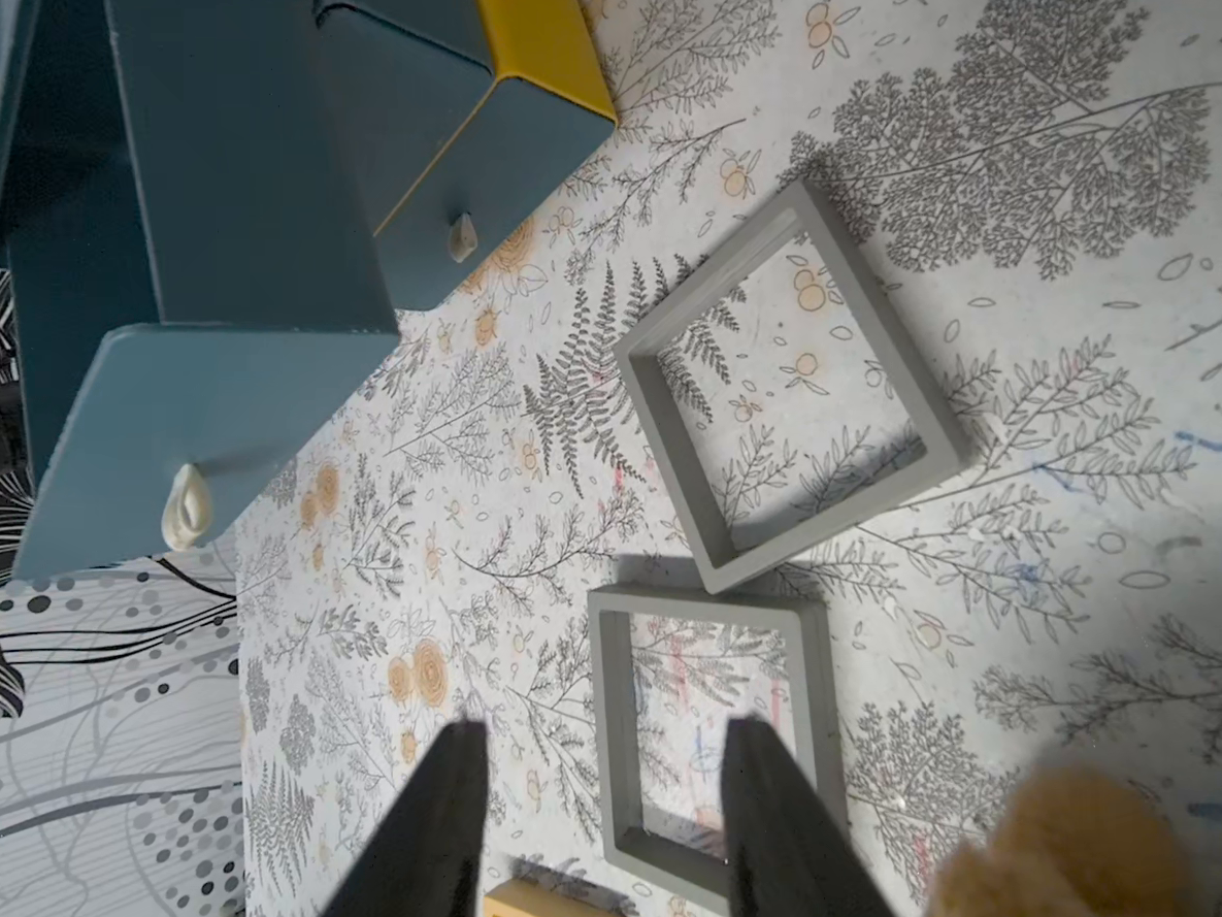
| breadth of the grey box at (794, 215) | 110 mm. |
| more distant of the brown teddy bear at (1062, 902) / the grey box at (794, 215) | The grey box. |
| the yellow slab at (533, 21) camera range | 315 mm. |
